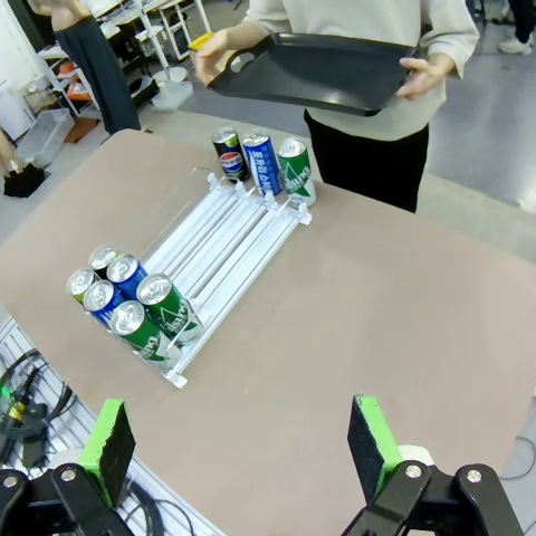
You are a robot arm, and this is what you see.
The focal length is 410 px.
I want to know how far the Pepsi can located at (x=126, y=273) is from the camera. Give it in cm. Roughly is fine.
The camera is 58 cm from the Pepsi can located at (x=126, y=273).

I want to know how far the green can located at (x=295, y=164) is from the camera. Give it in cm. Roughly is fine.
The camera is 67 cm from the green can located at (x=295, y=164).

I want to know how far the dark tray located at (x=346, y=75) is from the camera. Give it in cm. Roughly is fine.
The camera is 66 cm from the dark tray located at (x=346, y=75).

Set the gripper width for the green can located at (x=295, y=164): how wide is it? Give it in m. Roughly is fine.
0.05 m, roughly.

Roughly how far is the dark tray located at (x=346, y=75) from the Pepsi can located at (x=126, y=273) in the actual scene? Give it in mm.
Looks like 510 mm.

